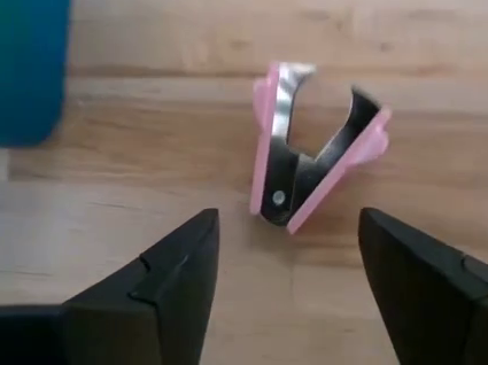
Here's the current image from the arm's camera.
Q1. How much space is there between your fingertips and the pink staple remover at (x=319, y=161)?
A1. 3.6 cm

